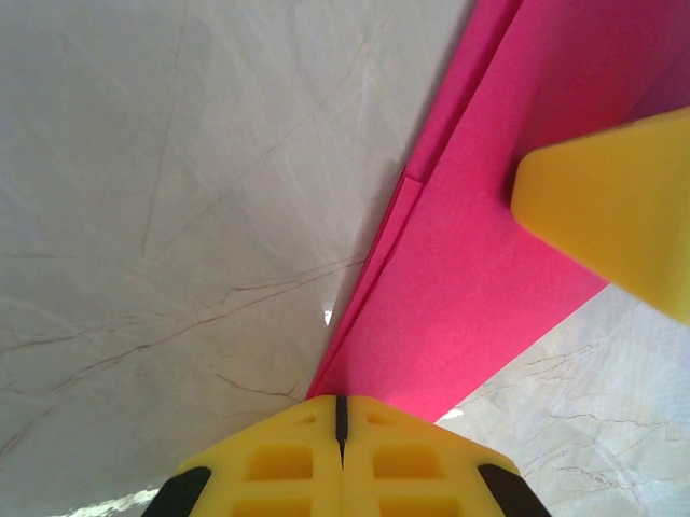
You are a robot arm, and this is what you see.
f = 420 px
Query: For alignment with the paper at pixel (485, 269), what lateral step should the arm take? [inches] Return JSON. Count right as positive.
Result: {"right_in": 1.3}
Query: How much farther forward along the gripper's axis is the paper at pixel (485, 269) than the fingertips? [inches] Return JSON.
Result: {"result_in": 0.8}
